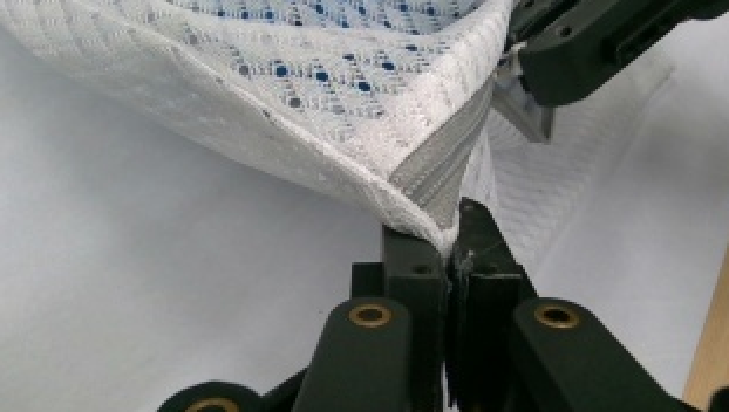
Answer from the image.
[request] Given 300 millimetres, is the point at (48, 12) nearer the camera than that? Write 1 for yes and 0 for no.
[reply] 1
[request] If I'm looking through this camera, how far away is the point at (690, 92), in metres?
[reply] About 0.279 metres
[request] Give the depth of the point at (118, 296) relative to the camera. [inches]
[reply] About 5.5 inches
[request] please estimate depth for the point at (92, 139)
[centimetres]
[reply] About 15.6 centimetres
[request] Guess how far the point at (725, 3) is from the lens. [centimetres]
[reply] About 12.1 centimetres
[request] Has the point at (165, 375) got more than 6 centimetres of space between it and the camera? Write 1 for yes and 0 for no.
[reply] 1
